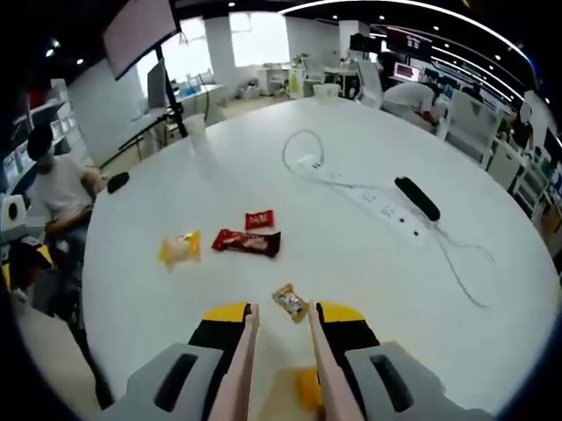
The picture puts the spot at column 186, row 324 at a depth of 18 centimetres.
Taking depth into account, the spot at column 275, row 274 and the spot at column 273, row 324 are 6 centimetres apart.
The depth of the spot at column 356, row 230 is 26 centimetres.
Of the spot at column 235, row 199 and the spot at column 273, row 324, nearest the camera position is the spot at column 273, row 324.
The spot at column 332, row 230 has a depth from the camera of 26 centimetres.
The z-distance from the camera to the spot at column 372, row 292 is 20 centimetres.
